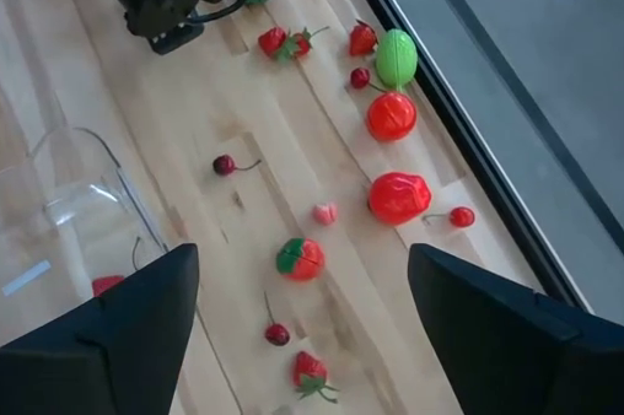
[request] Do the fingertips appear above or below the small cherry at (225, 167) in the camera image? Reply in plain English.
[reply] The fingertips appear below the small cherry at (225, 167) in the camera image.
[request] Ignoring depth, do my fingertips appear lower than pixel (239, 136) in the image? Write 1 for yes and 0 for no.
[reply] 1.
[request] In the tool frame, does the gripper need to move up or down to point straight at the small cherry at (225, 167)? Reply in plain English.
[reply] To aim directly at the small cherry at (225, 167), the end effector must shift, in its own frame, down.
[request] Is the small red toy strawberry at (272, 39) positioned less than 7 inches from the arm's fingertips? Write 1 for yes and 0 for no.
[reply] 0
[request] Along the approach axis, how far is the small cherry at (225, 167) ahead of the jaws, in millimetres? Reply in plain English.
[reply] The small cherry at (225, 167) lies ahead of the gripper tips, along the gripper axis, by 303 millimetres.
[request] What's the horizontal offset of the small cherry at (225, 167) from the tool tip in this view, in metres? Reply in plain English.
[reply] The arm's lateral step to align the jaws with the small cherry at (225, 167) is 0.06 metres to the left.
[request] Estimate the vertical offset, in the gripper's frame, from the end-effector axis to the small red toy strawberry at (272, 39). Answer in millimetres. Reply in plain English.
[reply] For the arm to point straight at the small red toy strawberry at (272, 39), its up/down shift in the end effector's frame is 58 millimetres up.
